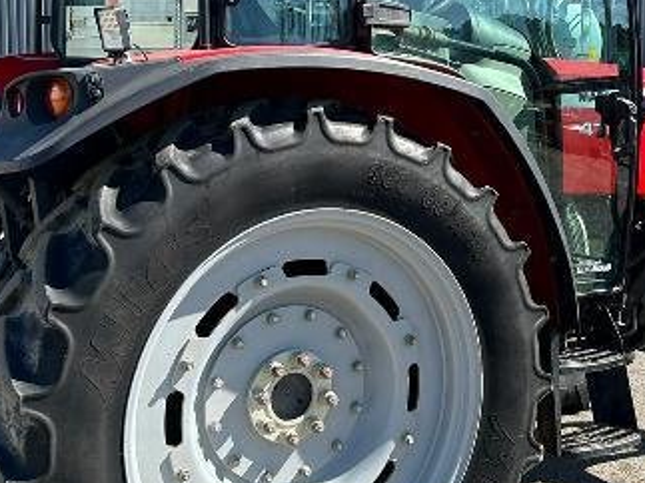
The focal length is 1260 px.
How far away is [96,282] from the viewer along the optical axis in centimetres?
278

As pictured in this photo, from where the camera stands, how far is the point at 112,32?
3093mm

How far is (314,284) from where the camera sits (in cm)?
314

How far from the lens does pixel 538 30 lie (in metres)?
3.96

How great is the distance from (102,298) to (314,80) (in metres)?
0.81

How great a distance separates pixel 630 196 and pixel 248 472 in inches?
69.4

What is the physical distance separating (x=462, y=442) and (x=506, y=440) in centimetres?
12

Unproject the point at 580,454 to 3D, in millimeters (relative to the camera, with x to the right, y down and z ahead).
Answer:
(807, 664, 3940)

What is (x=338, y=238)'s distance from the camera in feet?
10.4

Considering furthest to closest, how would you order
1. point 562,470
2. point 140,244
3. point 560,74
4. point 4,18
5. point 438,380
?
point 4,18 → point 562,470 → point 560,74 → point 438,380 → point 140,244

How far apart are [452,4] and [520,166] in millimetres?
586

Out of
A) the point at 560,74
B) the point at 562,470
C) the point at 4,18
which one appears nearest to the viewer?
the point at 560,74

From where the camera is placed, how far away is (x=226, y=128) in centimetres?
299

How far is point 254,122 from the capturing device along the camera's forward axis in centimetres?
301

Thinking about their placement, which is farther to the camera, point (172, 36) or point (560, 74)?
point (560, 74)

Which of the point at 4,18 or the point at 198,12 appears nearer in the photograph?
the point at 198,12

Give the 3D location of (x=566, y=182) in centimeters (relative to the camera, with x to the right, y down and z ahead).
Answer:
(79, -19, 404)

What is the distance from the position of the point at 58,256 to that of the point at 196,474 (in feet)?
2.01

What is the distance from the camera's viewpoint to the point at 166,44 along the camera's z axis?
336 cm

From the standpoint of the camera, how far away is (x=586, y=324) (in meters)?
4.18

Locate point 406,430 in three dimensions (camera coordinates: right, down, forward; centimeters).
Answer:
(22, 49, 329)

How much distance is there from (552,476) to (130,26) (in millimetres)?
2411
